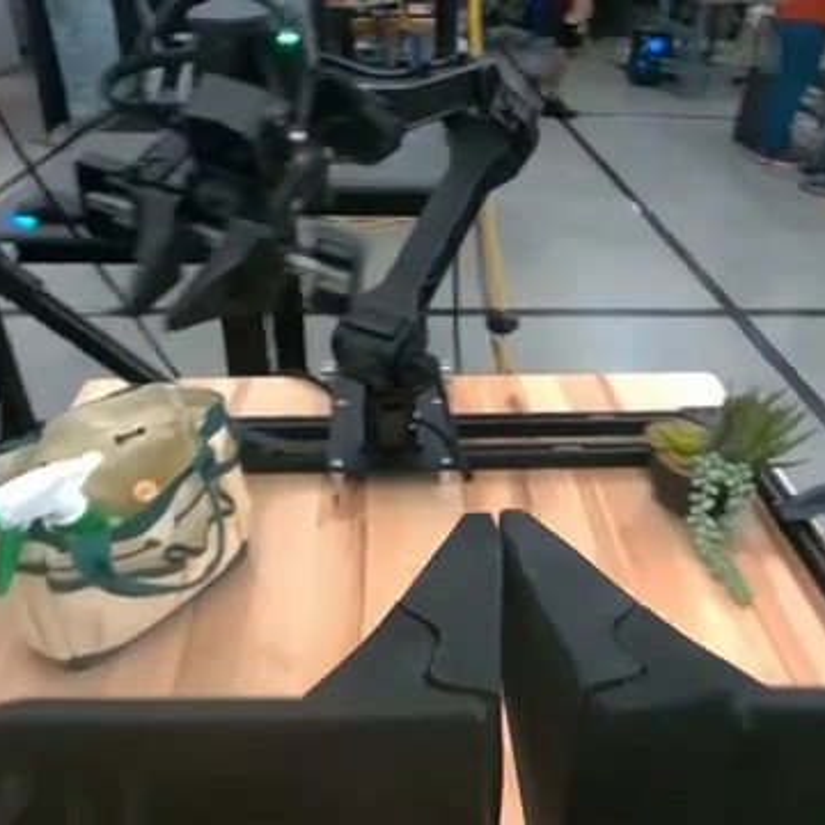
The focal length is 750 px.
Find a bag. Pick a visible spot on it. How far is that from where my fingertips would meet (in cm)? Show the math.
Where the fingertips would meet: pixel (496, 543), depth ≈ 10.9 cm
Bag: pixel (101, 583), depth ≈ 46.9 cm
Forward = object depth - fingertip depth = 46.9 - 10.9 = 36.0 cm
Right of the fingertips ≈ -21.5 cm
Down from the fingertips ≈ 8.7 cm
Total distance = √(forward² + right² + down²) = √(36.0² + (-21.5)² + 8.7²) = 42.8 cm
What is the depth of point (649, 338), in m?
2.88
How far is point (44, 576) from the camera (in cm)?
48.8
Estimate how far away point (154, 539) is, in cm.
50.6
